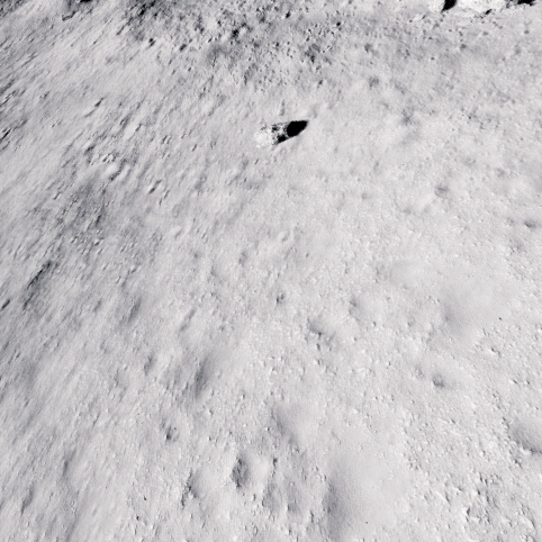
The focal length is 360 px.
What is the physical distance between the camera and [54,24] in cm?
4224

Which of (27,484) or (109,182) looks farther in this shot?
(109,182)

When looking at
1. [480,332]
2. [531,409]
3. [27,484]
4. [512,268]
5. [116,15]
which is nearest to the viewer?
[531,409]

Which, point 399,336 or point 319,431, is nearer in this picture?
point 319,431

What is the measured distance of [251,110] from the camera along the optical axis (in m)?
17.2

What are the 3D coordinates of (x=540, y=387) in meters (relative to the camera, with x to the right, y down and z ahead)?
(4.33, 1.84, 6.28)

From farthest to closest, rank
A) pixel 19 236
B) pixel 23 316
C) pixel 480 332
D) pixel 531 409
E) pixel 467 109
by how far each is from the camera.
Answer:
pixel 19 236
pixel 23 316
pixel 467 109
pixel 480 332
pixel 531 409

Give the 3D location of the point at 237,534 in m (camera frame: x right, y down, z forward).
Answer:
(-0.62, 4.66, 6.89)

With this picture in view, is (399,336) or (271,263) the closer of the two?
(399,336)

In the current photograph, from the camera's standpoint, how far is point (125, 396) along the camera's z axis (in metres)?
10.0

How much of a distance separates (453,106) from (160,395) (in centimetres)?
1257

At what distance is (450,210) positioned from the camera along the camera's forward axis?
928 centimetres

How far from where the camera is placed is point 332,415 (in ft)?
24.5

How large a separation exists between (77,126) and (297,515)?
26.1m

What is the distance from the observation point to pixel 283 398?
808 cm

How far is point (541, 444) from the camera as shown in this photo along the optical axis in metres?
5.85

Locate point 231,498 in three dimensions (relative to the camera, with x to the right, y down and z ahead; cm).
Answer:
(-79, 430, 730)

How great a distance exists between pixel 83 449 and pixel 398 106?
580 inches

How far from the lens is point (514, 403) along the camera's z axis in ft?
20.7

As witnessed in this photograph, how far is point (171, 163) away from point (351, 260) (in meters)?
11.6

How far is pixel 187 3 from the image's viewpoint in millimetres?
31272

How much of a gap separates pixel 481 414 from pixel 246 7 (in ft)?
97.2

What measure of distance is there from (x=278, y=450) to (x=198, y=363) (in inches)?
126
